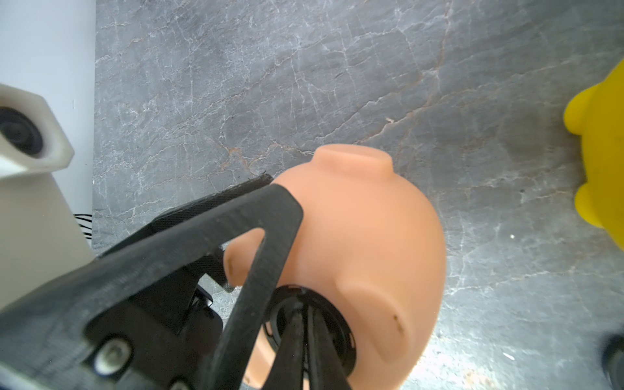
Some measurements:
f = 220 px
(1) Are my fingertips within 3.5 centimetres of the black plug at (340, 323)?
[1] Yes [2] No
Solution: [1]
